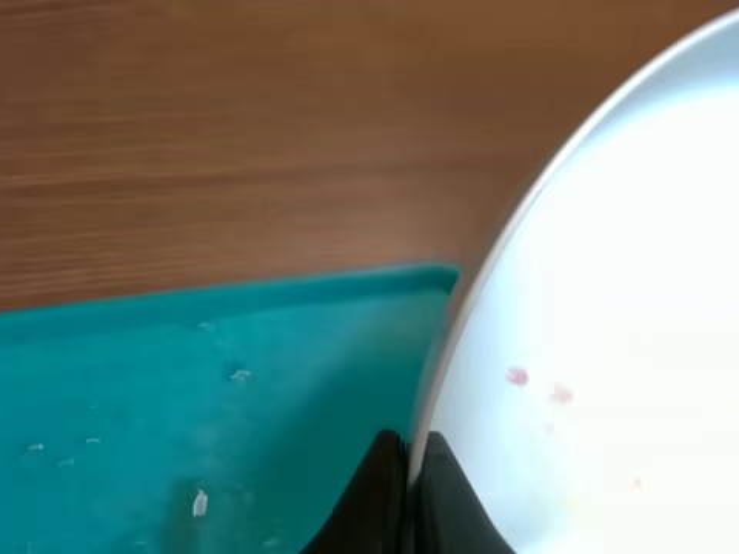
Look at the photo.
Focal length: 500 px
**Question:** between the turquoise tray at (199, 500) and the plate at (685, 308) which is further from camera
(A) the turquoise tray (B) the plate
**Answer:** (A) the turquoise tray

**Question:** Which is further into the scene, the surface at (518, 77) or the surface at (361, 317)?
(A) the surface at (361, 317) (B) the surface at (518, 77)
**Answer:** (B) the surface at (518, 77)

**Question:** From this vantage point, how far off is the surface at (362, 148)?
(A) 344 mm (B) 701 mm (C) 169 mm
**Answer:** (A) 344 mm

